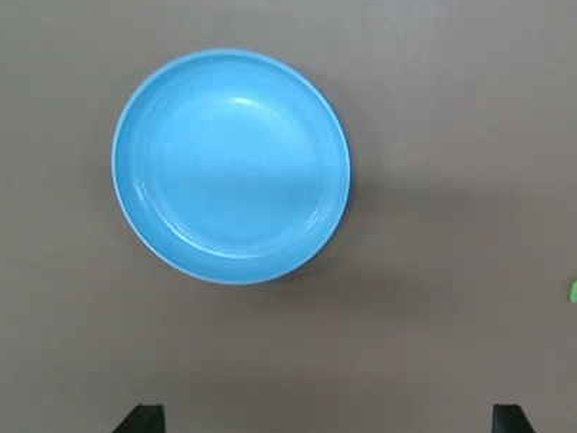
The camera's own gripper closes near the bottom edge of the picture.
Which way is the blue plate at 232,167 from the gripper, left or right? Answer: left
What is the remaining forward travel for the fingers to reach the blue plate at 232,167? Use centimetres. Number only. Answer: 32.3
